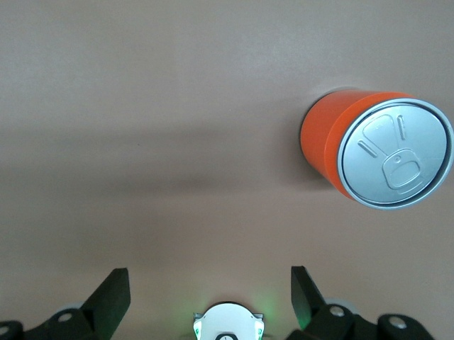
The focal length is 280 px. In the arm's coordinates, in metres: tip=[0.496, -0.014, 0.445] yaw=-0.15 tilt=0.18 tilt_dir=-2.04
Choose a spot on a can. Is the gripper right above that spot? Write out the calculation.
Can: pixel (376, 159)
Going straight down, the gripper lands at: (232, 140)
Offset right in the picture ≈ 0.211 m
Offset up in the picture ≈ 0.007 m (measured in the arm's xy plane; from this camera angle, the point appears below the landing spot)
Picture right, in the arm's axes = (cos(yaw), sin(yaw)) = (cos(-0.15), sin(-0.15)) = (0.989, -0.149)
Picture up, in the arm's axes = (-sin(yaw), cos(yaw)) = (0.149, 0.989)
Move = offset right · picture right + offset up · picture up = 0.211 · (0.989, -0.149) + 0.007 · (0.149, 0.989) = (0.210, -0.025) m
Goal = tip + move = (0.496, -0.014) + (0.210, -0.025) = (0.706, -0.039) m
Length of the move = √(0.210² + (-0.025)²) = 0.211 m
Lined up (within 0.02 m)? 0.211 ≥ 0.02, so no
